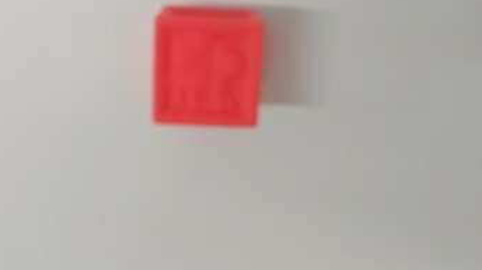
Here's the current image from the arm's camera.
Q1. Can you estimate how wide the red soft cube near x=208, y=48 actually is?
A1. roughly 5.2 centimeters

